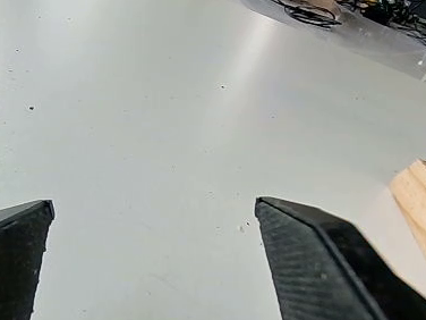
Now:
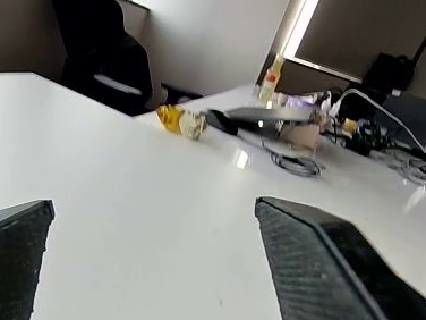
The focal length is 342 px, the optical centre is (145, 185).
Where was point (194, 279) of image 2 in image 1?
[197, 79]
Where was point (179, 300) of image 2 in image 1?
[181, 89]
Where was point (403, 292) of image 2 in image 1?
on the gripper
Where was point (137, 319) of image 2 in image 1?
[138, 96]
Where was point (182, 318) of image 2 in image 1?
[185, 101]
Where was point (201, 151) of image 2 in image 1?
out of view
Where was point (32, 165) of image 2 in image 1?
out of view
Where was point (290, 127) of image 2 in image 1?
out of view
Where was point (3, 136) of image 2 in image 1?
out of view
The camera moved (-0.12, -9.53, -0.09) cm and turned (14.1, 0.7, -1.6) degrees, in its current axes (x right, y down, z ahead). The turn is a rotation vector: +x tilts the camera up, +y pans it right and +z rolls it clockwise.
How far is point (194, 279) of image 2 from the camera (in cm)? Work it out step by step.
Match in image 1: (197, 79)
Lens distortion: small
Corrected for the turn = (197, 79) rotated by (-14.1, -0.7, 1.6) degrees = (192, 168)
Shift in y = 168 − 279 = -111 px
Pixels from centre = 168 − 185 = -17 px
Depth = (focal length × move down − pixels from centre × move ahead) / shift = (342 × (-9.53) − (-17) × (-0.09)) / (-111) = (-3259.26 − 1.53) / (-111) = -3260.79 / (-111) = 29.4 cm
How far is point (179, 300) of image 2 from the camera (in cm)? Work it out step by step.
Match in image 1: (181, 89)
Lens distortion: small
Corrected for the turn = (181, 89) rotated by (-14.1, -0.7, 1.6) degrees = (177, 177)
Shift in y = 177 − 300 = -123 px
Pixels from centre = 177 − 185 = -8 px
Depth = (focal length × move down − pixels from centre × move ahead) / shift = (342 × (-9.53) − (-8) × (-0.09)) / (-123) = (-3259.26 − 0.72) / (-123) = -3259.98 / (-123) = 26.5 cm
